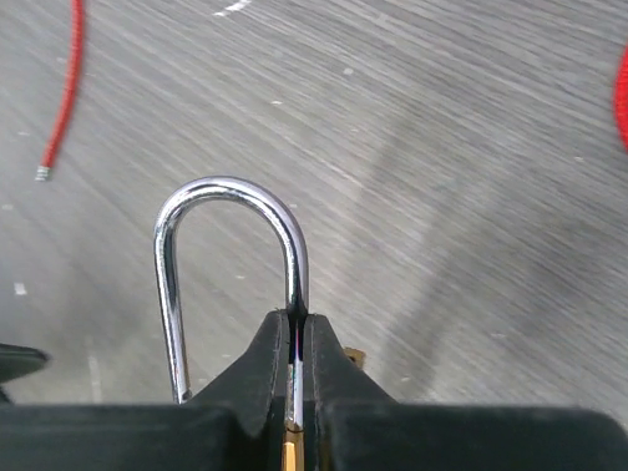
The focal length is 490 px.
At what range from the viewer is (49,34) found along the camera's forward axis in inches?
14.13

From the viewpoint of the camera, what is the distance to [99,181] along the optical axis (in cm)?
33.8

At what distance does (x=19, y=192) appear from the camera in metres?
0.391

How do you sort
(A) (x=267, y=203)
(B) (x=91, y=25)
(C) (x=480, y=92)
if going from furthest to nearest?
(B) (x=91, y=25) → (C) (x=480, y=92) → (A) (x=267, y=203)

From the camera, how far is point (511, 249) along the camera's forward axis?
0.201 meters

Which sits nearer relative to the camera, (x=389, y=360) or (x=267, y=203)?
(x=267, y=203)

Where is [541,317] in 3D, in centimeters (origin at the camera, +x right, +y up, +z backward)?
(9.1, -3.3, -19.6)

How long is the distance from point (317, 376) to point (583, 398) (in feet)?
0.483

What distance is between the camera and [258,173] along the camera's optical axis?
26.6cm

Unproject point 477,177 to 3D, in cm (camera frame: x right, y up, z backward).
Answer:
(6.8, 2.4, -20.7)

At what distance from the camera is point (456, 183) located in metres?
0.212

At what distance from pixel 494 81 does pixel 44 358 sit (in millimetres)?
263

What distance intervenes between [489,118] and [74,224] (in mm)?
293

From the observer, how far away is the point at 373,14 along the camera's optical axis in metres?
0.228

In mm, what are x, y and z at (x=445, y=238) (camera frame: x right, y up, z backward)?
(57, -2, -215)

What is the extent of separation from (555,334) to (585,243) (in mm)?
38

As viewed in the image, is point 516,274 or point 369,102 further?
point 369,102

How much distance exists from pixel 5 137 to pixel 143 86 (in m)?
0.171

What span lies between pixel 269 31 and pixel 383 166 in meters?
0.096

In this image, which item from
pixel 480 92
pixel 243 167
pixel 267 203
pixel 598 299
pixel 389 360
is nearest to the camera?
pixel 267 203

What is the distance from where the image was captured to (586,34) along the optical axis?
186 mm

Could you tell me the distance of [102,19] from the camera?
1.074ft
